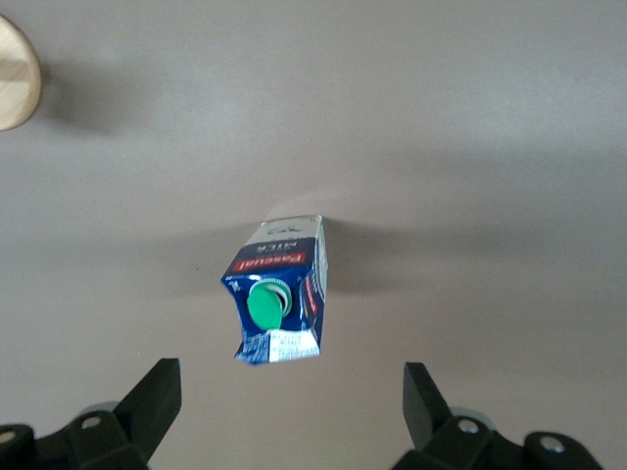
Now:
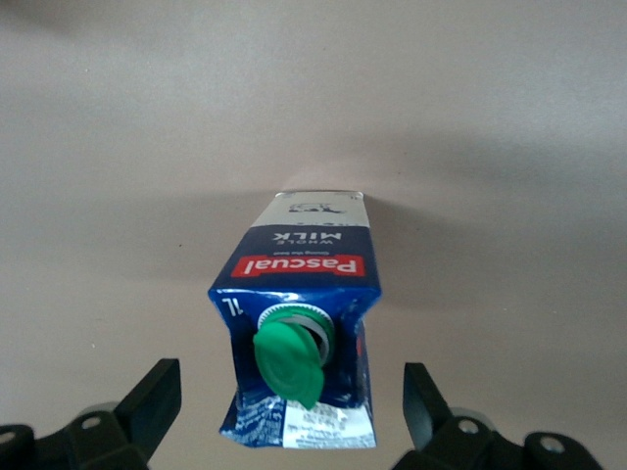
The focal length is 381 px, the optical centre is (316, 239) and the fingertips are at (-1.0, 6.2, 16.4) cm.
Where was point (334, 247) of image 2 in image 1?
[290, 250]
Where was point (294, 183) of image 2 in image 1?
[273, 215]
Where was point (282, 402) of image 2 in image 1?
[267, 337]
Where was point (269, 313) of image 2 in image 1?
[254, 287]
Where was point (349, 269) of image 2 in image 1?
[296, 259]
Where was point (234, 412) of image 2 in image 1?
[242, 346]
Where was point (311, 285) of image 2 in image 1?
[275, 269]
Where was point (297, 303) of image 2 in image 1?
[268, 280]
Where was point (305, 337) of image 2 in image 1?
[273, 294]
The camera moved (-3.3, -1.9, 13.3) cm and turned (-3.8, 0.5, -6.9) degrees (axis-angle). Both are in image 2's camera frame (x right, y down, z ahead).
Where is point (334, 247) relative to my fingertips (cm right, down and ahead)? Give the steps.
Same point in image 1: (290, 250)
Lens distortion: small
Corrected for the turn = (290, 250) rotated by (3.8, -0.5, 6.9) degrees = (287, 221)
Disparity in x = 287 - 334 = -47 px
Pixels from centre = 287 - 316 = -29 px
Depth = (focal length * move right - pixels from centre * move ahead) / disparity = (381 * (-3.3) - (-29) * 13.3) / (-47) = (-1257.3 - (-385.7)) / (-47) = -871.6 / (-47) = 18.5 cm
Right of the camera = (x - centre x) * depth / focal length = (334 - 316) * 18.5 / 381 = 0.9 cm
Down from the camera = (y - centre y) * depth / focal length = (247 - 239) * 18.5 / 381 = 0.4 cm
Offset = (right, down, depth) - fingertips = (0.9, 0.4, 18.5) - (-1.0, 6.2, 16.4) = (1.9, -5.8, 2.1) cm
Between the fingers? no
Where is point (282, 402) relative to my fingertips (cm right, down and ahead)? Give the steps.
Same point in image 1: (267, 337)
Lens distortion: small
Corrected for the turn = (267, 337) rotated by (3.8, -0.5, 6.9) degrees = (255, 304)
Disparity in y = 304 - 402 = -98 px
Pixels from centre = 304 - 239 = 65 px
Depth = (focal length * move down - pixels from centre * move ahead) / disparity = (381 * (-1.9) - 65 * 13.3) / (-98) = (-723.9 - 864.5) / (-98) = -1588.4 / (-98) = 16.2 cm
Right of the camera = (x - centre x) * depth / focal length = (282 - 316) * 16.2 / 381 = -1.4 cm
Down from the camera = (y - centre y) * depth / focal length = (402 - 239) * 16.2 / 381 = 6.9 cm
Offset = (right, down, depth) - fingertips = (-1.4, 6.9, 16.2) - (-1.0, 6.2, 16.4) = (-0.4, 0.7, -0.2) cm
Between the fingers? yes
